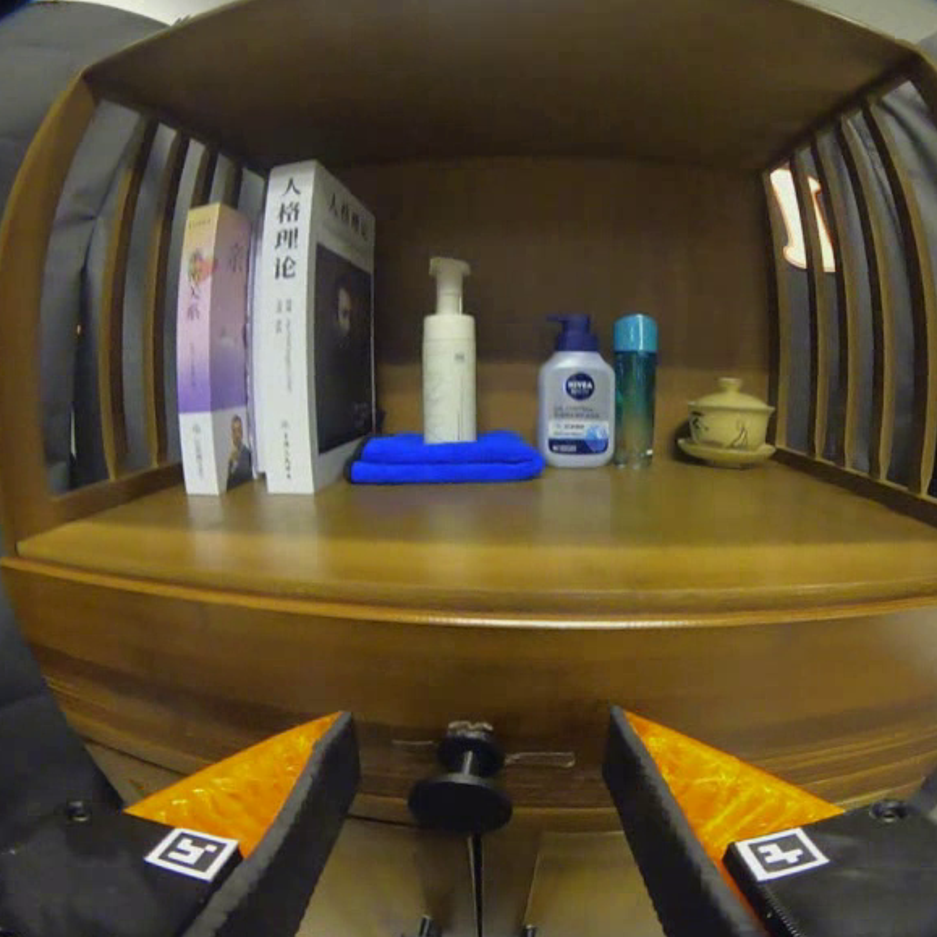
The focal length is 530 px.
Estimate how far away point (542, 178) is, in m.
0.44
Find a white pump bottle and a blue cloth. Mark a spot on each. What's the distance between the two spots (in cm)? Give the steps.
White pump bottle: at (449, 327), depth ≈ 39.3 cm
Blue cloth: at (397, 462), depth ≈ 35.8 cm
Gap across the image ≈ 13.1 cm
Depth gap = 39.3 - 35.8 = 3.5 cm
Straight-line distance = √(gap across the image² + depth gap²) = √(13.1² + 3.5²) = 13.6 cm
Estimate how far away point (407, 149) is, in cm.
40.8
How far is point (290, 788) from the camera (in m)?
0.10
